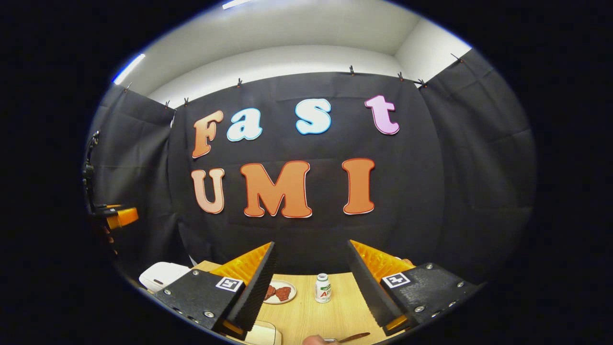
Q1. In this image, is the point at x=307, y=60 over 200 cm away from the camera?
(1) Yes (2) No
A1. 2

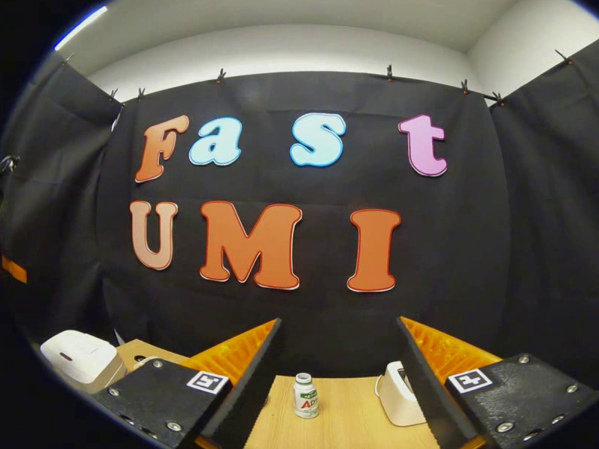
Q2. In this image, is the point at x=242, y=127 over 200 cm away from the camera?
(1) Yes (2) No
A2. 2

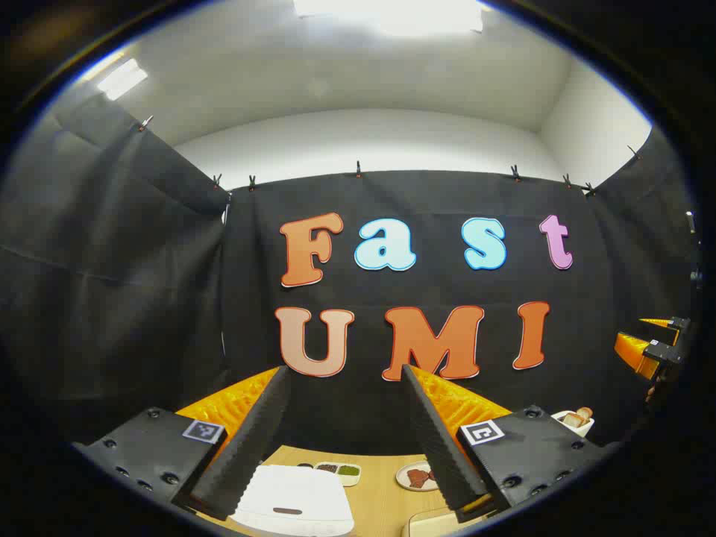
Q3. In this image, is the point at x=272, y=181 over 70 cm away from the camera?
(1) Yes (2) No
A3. 1

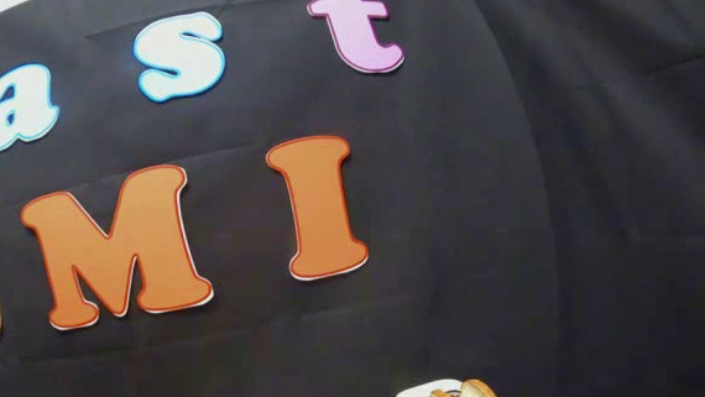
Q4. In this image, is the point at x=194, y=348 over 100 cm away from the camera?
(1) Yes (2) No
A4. 2

